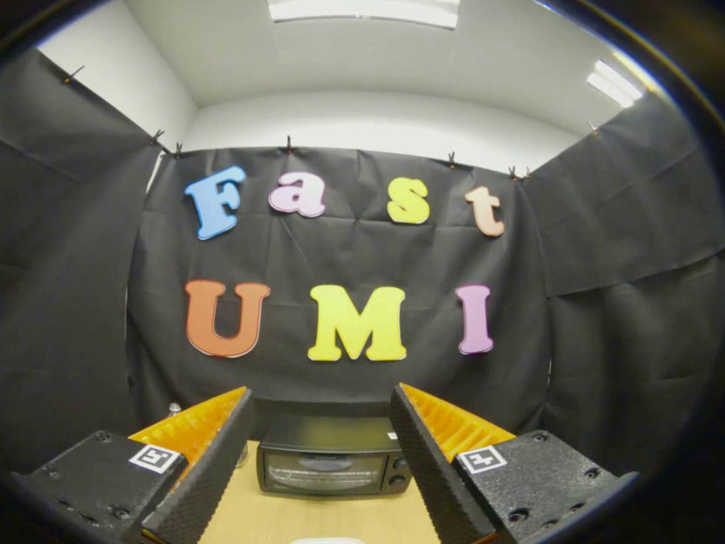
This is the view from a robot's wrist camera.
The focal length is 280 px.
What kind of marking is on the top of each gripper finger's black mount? Each mount has a square black-and-white marker tag on it.
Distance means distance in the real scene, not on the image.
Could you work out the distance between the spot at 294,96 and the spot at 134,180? 1.658 meters
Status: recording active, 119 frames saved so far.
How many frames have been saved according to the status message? The status message says 119 frames have been saved.
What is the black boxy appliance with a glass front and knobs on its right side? A toaster oven
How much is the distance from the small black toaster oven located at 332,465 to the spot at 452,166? 1.497 meters
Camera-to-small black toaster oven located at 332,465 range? 0.421 meters
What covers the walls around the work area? Black fabric-like sheets cover the walls.
